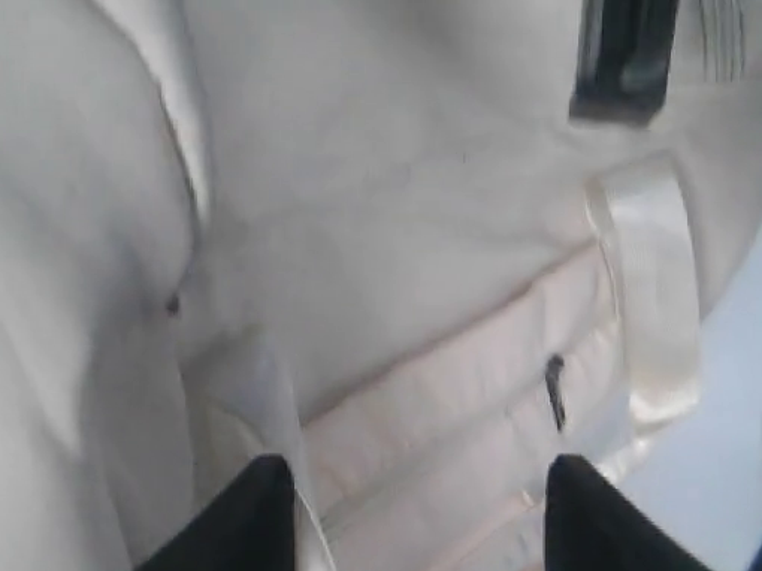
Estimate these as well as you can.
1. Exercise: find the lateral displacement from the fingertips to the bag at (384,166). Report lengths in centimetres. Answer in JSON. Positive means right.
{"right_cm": -1}
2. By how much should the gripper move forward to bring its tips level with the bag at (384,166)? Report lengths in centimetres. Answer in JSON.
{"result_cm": 19}
